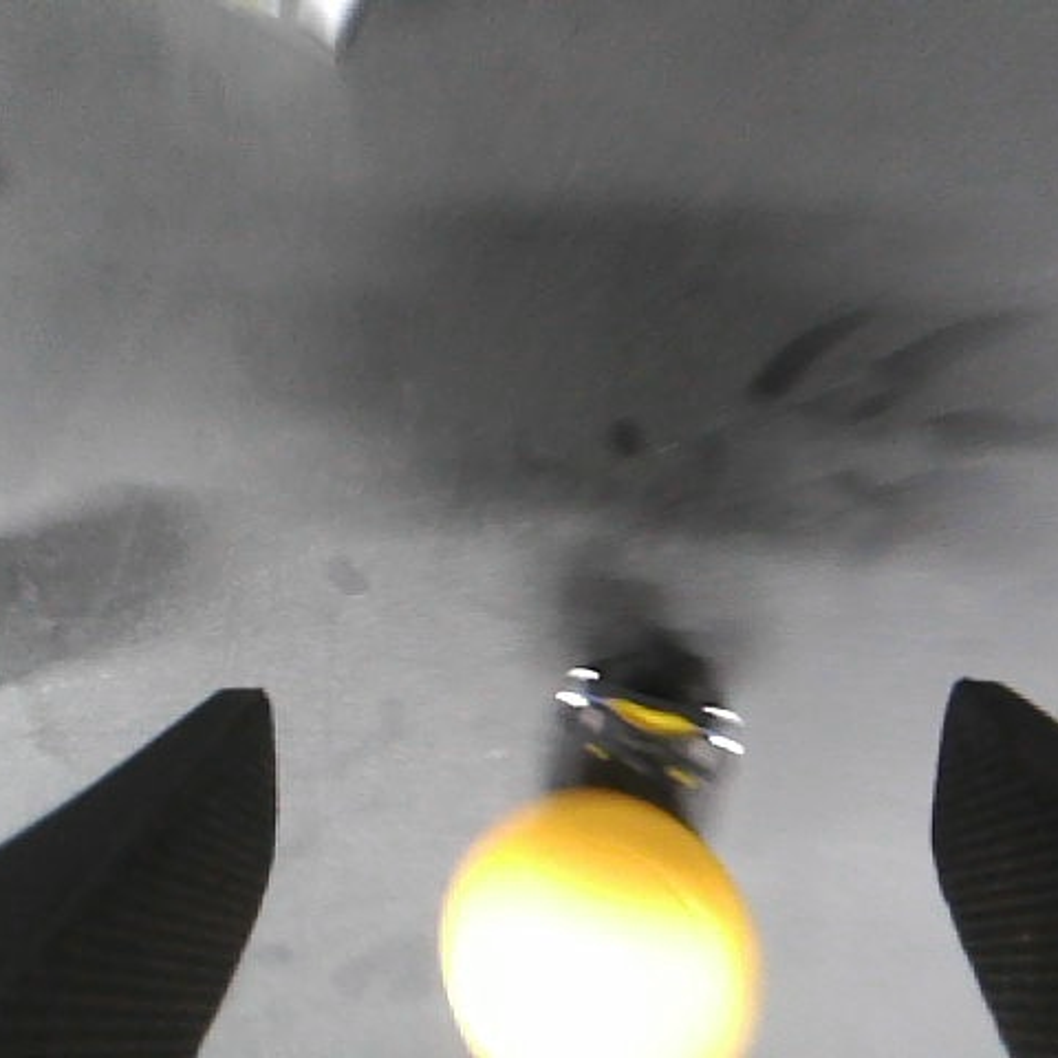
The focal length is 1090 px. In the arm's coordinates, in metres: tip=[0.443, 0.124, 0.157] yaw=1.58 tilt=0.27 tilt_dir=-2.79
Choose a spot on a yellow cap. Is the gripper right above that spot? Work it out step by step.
Yellow cap: pixel (598, 937)
Going straight down, the gripper lands at: (645, 597)
Gap right in the image: about -0.002 m
Gap up in the image: about -0.028 m
Image right, in the arm's axes = (cos(yaw), sin(yaw)) = (cos(1.58), sin(1.58)) = (-0.009, 1.000)
Image up, in the arm's axes = (-sin(yaw), cos(yaw)) = (-1.000, -0.009)
Move = gap right * image right + gap up * image up = -0.002 * (-0.009, 1.000) + (-0.028) * (-1.000, -0.009) = (0.028, -0.002) m
New position = tip + move = (0.443, 0.124) + (0.028, -0.002) = (0.471, 0.122) m
Distance to move = sqrt(0.028^2 + (-0.002)^2) = 0.028 m
Lined up (within 0.02 m)? 0.028 >= 0.02, so no
